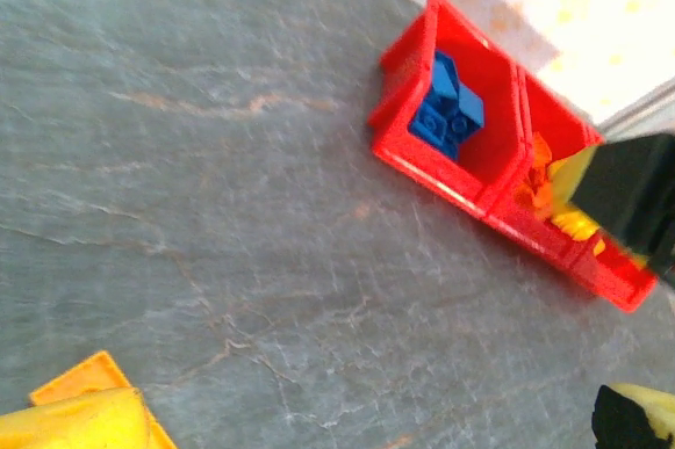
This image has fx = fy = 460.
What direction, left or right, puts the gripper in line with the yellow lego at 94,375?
left
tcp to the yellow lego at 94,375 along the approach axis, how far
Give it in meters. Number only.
0.08
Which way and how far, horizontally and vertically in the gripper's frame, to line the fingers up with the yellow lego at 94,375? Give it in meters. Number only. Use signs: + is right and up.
-0.12, -0.07
